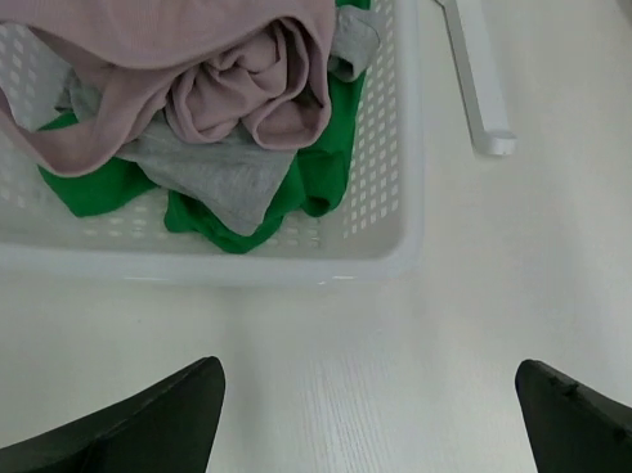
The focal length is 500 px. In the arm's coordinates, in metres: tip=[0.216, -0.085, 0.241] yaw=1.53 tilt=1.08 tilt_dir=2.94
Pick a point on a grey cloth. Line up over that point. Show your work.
Grey cloth: pixel (231, 175)
Where the gripper would land: (279, 386)
Gap right in the picture ~ -0.046 m
Gap up in the picture ~ 0.127 m
Picture right, in the arm's axes = (cos(yaw), sin(yaw)) = (cos(1.53), sin(1.53)) = (0.041, 0.999)
Picture up, in the arm's axes = (-sin(yaw), cos(yaw)) = (-0.999, 0.041)
Move = gap right * picture right + gap up * picture up = -0.046 * (0.041, 0.999) + 0.127 * (-0.999, 0.041) = (-0.129, -0.041) m
Goal = tip + move = (0.216, -0.085) + (-0.129, -0.041) = (0.087, -0.126) m
Distance to move = sqrt((-0.129)**2 + (-0.041)**2) = 0.135 m
Already lined up (within 0.02 m)? 0.135 >= 0.02, so no
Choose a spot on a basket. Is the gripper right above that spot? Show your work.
Basket: pixel (22, 228)
Where the gripper would land: (279, 386)
Gap right in the picture ~ -0.165 m
Gap up in the picture ~ 0.089 m
Picture right, in the arm's axes = (cos(yaw), sin(yaw)) = (cos(1.53), sin(1.53)) = (0.041, 0.999)
Picture up, in the arm's axes = (-sin(yaw), cos(yaw)) = (-0.999, 0.041)
Move = gap right * picture right + gap up * picture up = -0.165 * (0.041, 0.999) + 0.089 * (-0.999, 0.041) = (-0.096, -0.161) m
Goal = tip + move = (0.216, -0.085) + (-0.096, -0.161) = (0.120, -0.246) m
Distance to move = sqrt((-0.096)**2 + (-0.161)**2) = 0.187 m
Lined up (within 0.02 m)? 0.187 >= 0.02, so no
